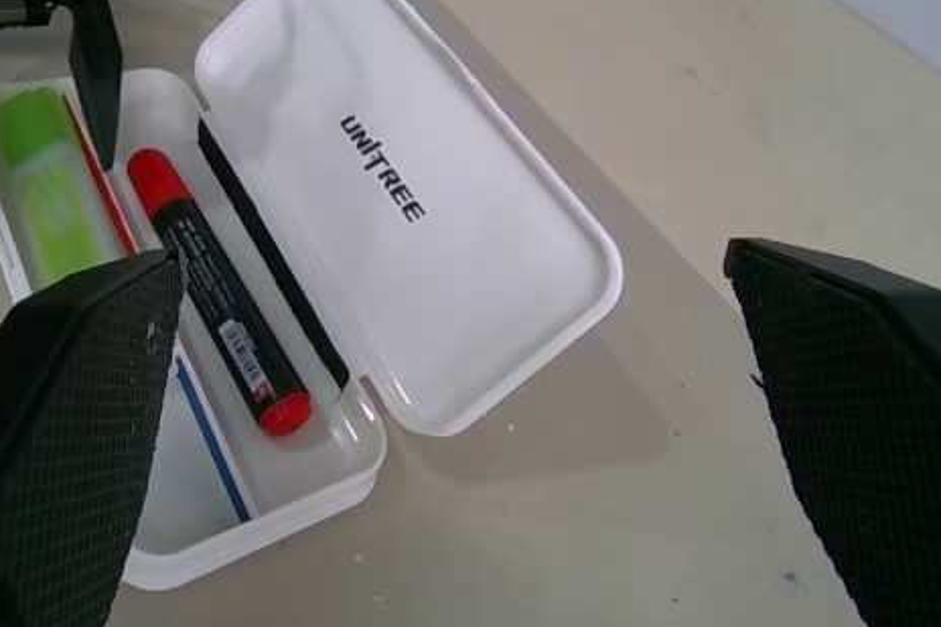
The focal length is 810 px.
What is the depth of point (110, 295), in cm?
7.9
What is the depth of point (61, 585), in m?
0.065
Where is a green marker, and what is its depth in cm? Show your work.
Pixel: (65, 238)
Endpoints: (3, 201), (89, 168)
Apparent span = √((89 − 3)² + (201 − 168)²) = 92 px
Real span ≈ 3.1 cm
Depth = focal length × real span / apparent span = 810 × 3.1 / 92 = 27.3 cm
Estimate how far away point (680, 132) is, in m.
0.465
